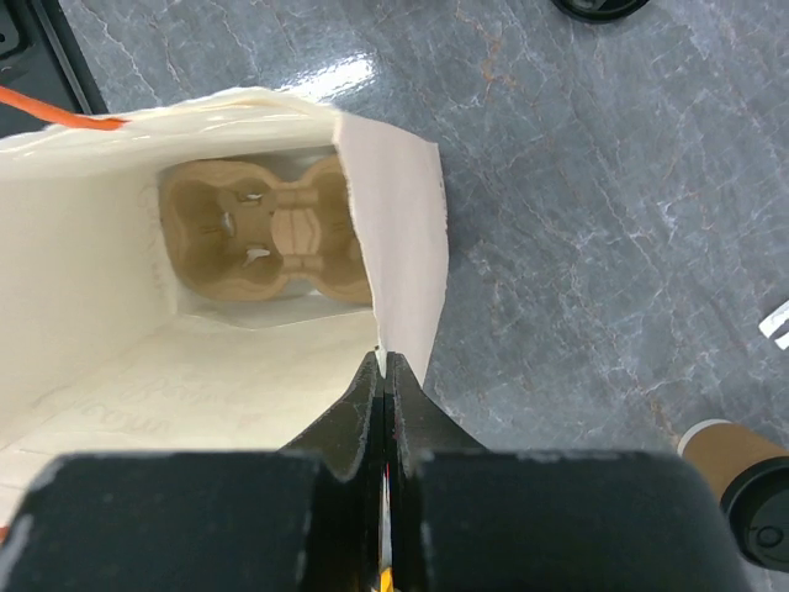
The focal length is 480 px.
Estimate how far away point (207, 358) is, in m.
0.340
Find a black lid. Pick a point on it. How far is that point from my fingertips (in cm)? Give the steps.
Where the fingertips would meet: at (386, 364), depth ≈ 14.9 cm
Black lid: at (755, 502), depth ≈ 33.2 cm
Ahead = object depth − fingertip depth = 33.2 − 14.9 = 18.3 cm
Right of the fingertips ≈ 25.5 cm
Down from the fingertips ≈ 12.2 cm
Total distance = √(ahead² + right² + down²) = √(18.3² + 25.5² + 12.2²) = 33.7 cm
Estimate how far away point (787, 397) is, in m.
0.419
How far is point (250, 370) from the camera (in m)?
0.328
